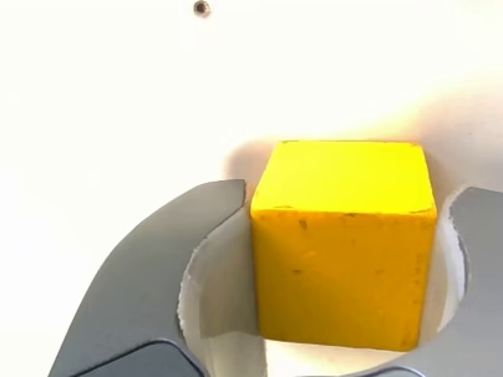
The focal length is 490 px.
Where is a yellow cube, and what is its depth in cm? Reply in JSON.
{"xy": [343, 210], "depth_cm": 10.0}
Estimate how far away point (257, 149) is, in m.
0.138
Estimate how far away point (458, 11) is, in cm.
11.0
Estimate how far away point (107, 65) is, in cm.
13.1
